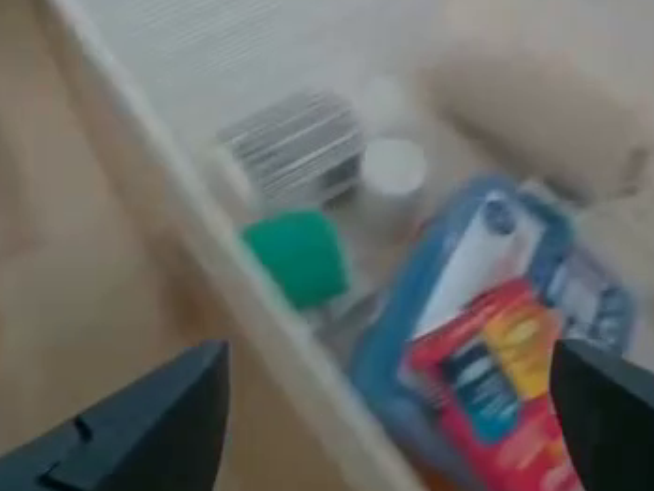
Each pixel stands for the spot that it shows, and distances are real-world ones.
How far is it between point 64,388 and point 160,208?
0.419ft

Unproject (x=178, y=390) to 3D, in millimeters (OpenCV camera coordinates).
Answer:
(-20, 20, 83)

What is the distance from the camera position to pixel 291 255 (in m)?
0.320

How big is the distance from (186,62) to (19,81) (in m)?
0.191

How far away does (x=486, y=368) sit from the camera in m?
0.272

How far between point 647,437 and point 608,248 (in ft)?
1.198

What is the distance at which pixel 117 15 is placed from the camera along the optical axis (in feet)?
0.923

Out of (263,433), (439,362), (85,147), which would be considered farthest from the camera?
(85,147)

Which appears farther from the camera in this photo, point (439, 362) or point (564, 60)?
point (564, 60)

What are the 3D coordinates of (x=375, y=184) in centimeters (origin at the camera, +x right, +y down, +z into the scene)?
(2.9, -3.6, 36.4)

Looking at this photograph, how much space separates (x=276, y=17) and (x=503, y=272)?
18.6 centimetres

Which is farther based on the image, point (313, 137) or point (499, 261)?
point (313, 137)

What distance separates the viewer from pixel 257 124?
1.272 feet

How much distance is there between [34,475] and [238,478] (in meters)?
0.297

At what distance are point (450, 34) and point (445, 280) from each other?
0.240 metres

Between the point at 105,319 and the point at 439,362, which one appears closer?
the point at 439,362

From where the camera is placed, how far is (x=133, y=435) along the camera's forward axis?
0.070 m

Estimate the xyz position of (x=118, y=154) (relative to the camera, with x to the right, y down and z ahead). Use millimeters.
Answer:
(-142, -62, 427)

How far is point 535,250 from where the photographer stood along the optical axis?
30.7cm

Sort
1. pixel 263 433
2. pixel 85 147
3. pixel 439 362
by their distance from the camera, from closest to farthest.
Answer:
pixel 439 362
pixel 263 433
pixel 85 147

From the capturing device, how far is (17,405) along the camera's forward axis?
0.350 m

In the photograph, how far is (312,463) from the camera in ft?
1.126

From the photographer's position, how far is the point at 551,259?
308 millimetres
